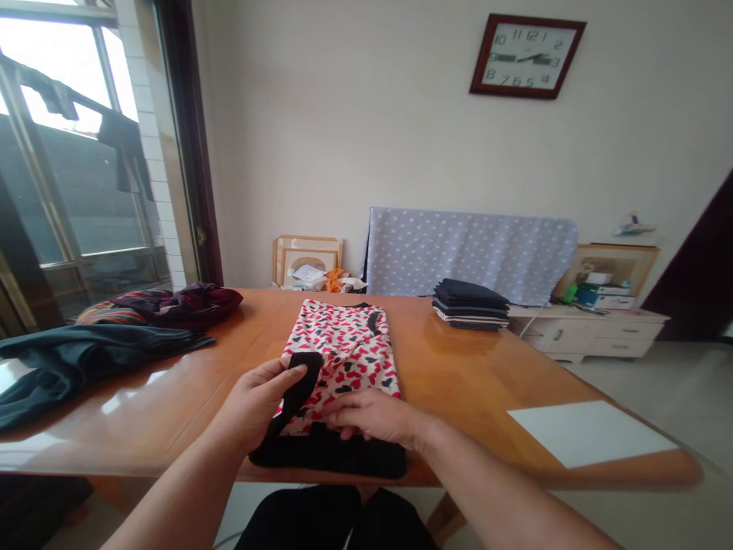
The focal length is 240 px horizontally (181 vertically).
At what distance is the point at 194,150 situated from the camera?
48.04 inches

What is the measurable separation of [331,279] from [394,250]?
463mm

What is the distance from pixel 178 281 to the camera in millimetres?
1536

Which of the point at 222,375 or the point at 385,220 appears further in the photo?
the point at 385,220

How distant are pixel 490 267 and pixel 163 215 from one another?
2.080 metres

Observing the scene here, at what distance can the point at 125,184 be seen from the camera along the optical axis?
74.70 inches

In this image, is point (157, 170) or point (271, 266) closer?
point (157, 170)

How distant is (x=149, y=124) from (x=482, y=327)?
1888mm

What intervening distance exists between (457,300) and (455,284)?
0.084 metres

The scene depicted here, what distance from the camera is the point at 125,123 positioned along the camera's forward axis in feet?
6.525

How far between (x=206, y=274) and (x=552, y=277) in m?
2.347

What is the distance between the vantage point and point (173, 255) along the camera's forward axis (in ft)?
4.879

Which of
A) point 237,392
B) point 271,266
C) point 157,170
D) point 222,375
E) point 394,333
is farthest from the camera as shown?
point 271,266

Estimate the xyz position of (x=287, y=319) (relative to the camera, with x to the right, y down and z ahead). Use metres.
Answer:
(-0.242, 0.180, 0.720)

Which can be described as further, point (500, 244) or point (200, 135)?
point (500, 244)

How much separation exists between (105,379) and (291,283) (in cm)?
134.3

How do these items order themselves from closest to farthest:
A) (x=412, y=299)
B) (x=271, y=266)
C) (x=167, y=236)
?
(x=412, y=299)
(x=167, y=236)
(x=271, y=266)

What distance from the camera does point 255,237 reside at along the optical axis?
174.0 centimetres

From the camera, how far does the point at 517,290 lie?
177.2 cm

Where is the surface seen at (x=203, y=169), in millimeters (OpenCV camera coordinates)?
(-888, -755, 1285)

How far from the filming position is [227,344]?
55.4 cm

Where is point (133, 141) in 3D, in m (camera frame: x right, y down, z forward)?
(-2.003, -1.520, 2.003)

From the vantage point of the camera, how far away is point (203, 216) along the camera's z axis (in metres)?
1.355
